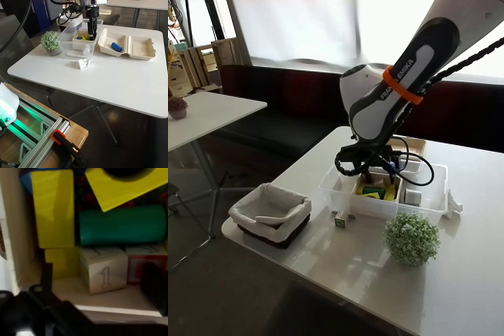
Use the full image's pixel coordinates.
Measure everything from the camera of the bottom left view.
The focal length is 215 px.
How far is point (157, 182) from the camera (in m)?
0.13
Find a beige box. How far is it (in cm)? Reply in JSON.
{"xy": [14, 206], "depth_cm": 15.4}
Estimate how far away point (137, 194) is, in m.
0.14
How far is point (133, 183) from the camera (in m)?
0.14
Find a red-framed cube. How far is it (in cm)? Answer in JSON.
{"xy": [137, 260], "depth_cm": 15.7}
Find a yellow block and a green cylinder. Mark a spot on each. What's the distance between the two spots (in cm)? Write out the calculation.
Yellow block: pixel (54, 206), depth ≈ 15.6 cm
Green cylinder: pixel (123, 225), depth ≈ 15.3 cm
Offset across the image ≈ 5.1 cm
Depth offset = 15.6 − 15.3 = 0.3 cm
Distance = √(offset across the image² + depth offset²) = √(5.1² + 0.3²) = 5.1 cm
